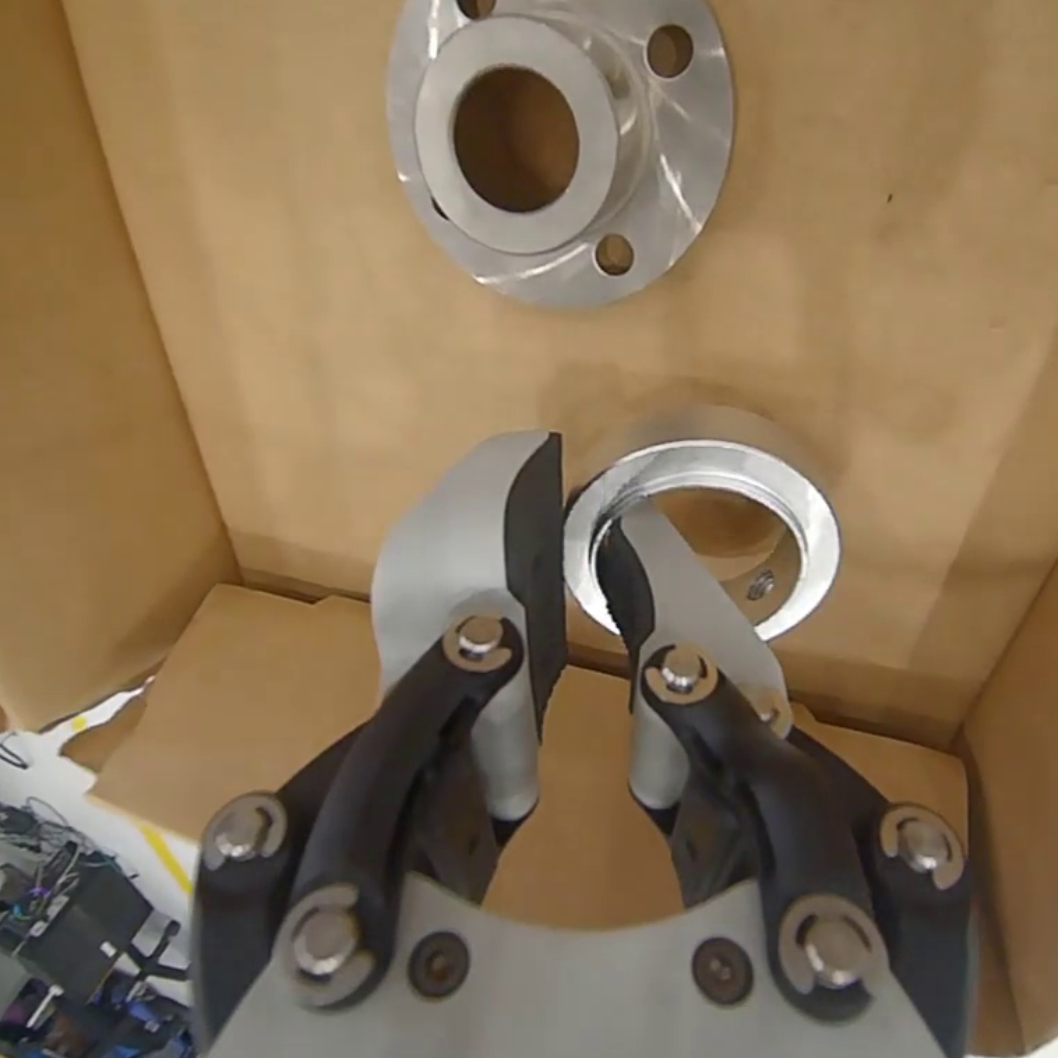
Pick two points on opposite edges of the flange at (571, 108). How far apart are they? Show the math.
Physical size ≈ 5.4 cm
Endpoints: (387, 108), (732, 108)
Apparent size = 732 - 387 = 345 px
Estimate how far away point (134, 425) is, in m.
0.159
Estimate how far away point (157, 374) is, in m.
0.160
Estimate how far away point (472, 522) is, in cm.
9.6
